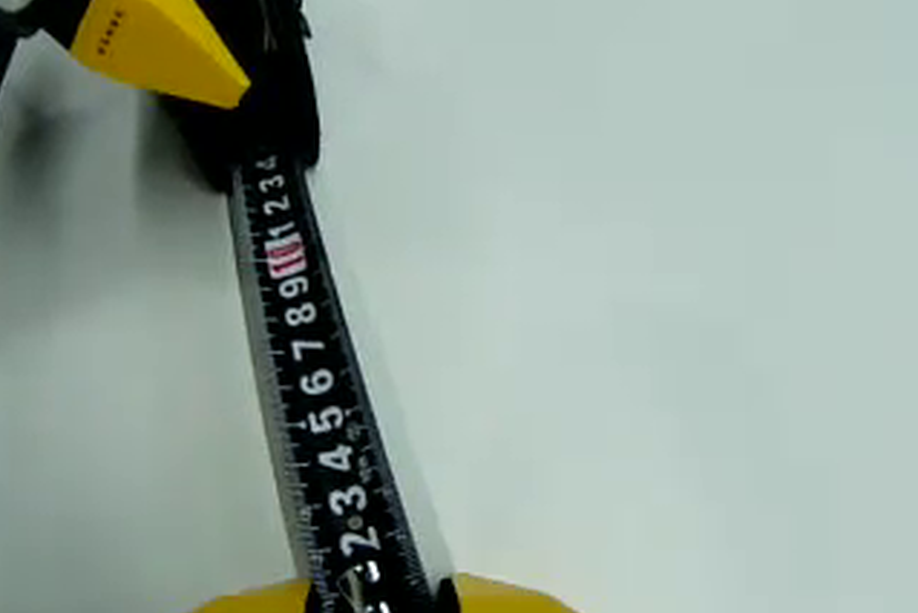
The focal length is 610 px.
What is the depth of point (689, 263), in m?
0.17
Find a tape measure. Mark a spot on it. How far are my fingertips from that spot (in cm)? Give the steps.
Where the fingertips would meet: pixel (406, 573), depth ~ 12.5 cm
Tape measure: pixel (335, 476), depth ~ 12.7 cm
Ahead = object depth - fingertip depth = 12.7 - 12.5 = 0.2 cm
Right of the fingertips ~ -1.5 cm
Down from the fingertips ~ -2.3 cm
Distance = sqrt(ahead**2 + right**2 + down**2) = sqrt(0.2**2 + (-1.5)**2 + (-2.3)**2) = 2.8 cm
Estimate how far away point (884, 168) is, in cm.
18.3
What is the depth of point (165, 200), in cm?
19.9
